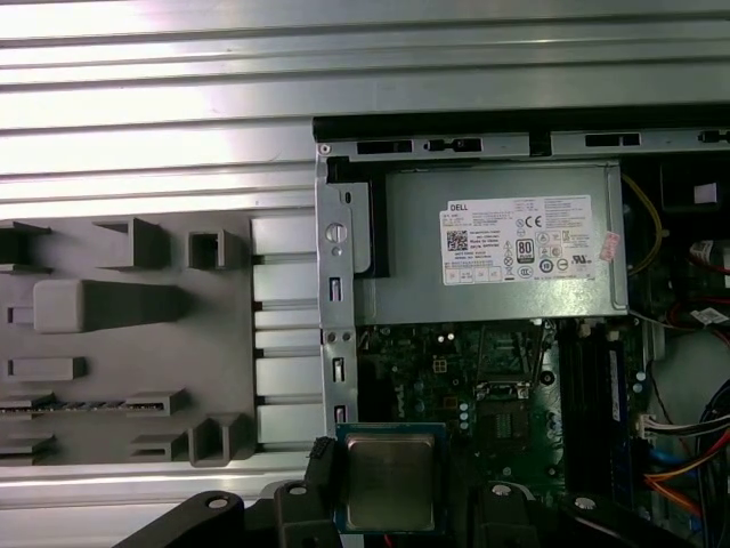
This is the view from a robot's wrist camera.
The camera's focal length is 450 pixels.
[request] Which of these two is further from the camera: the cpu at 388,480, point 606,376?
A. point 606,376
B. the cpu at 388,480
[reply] A
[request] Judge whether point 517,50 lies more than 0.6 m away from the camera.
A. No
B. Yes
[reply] A
